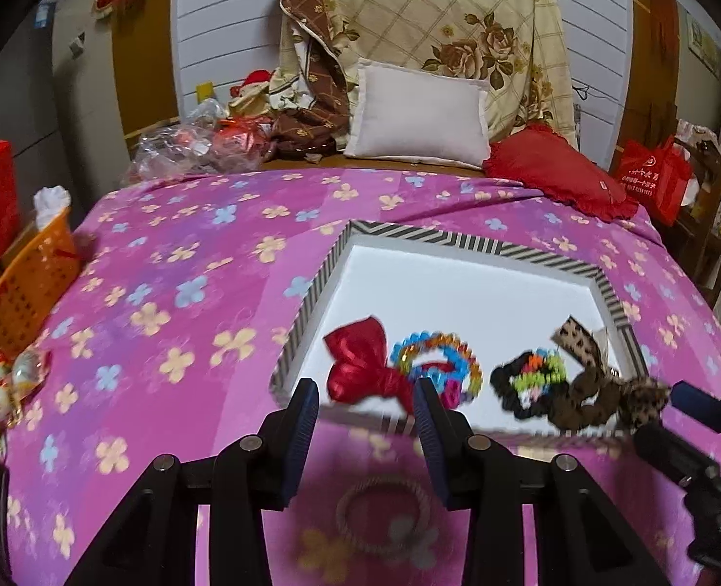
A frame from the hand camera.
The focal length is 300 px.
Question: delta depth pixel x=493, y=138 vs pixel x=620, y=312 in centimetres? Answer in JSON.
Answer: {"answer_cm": 55.6}

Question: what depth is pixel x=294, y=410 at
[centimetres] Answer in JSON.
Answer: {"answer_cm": 9.9}

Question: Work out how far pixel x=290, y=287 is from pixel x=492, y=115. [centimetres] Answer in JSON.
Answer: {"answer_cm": 88.1}

